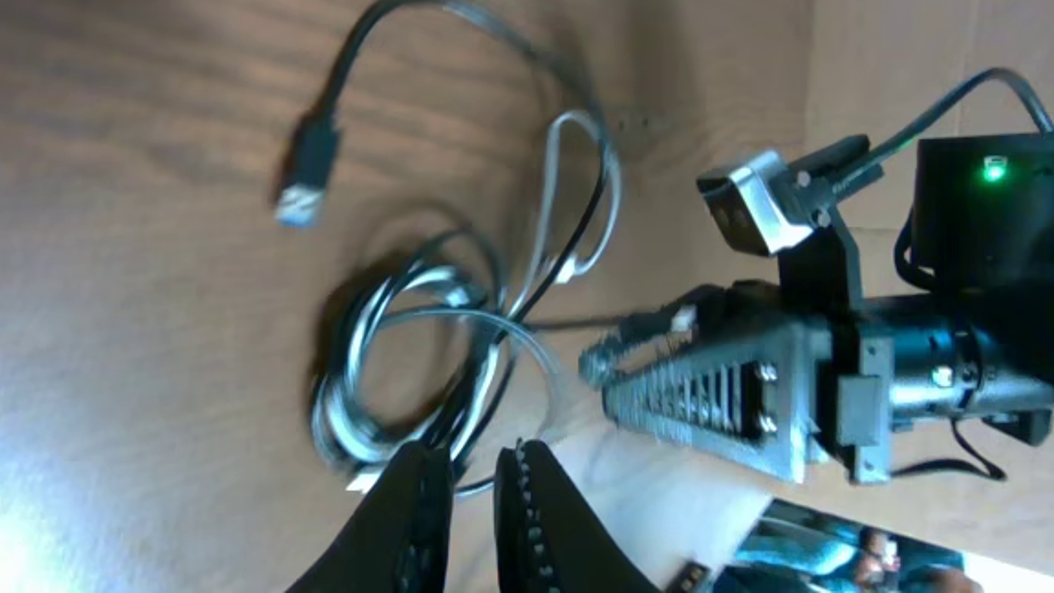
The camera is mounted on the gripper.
The distance between the lens and the black USB plug at pixel 315,138 is 22.8 centimetres.
A gripper closing on the black USB plug at pixel 315,138 needs an opening of about 1.7 centimetres.
In the real world, the longest dimension of the black USB plug at pixel 315,138 is about 4.6 centimetres.
